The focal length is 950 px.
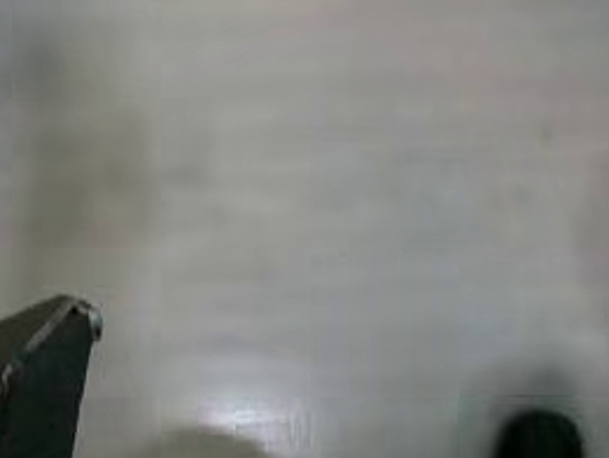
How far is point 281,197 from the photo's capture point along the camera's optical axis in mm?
670

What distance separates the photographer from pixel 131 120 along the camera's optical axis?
0.662 meters

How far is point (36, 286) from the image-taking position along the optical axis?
0.647m

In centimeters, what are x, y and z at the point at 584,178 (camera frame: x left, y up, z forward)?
(-21.1, 3.8, 71.0)

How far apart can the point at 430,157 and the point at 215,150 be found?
156 millimetres

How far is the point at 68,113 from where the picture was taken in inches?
25.85

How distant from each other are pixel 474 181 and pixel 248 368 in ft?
0.699

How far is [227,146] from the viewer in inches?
26.33

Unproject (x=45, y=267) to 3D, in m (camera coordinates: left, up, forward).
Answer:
(0.177, -0.026, 0.647)

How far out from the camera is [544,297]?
690mm

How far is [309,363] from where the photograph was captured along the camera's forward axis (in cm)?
66.3

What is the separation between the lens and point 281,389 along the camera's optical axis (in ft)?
2.162

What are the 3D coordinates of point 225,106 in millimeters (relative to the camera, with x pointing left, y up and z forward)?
(57, 87, 671)

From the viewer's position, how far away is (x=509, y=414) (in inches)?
26.75
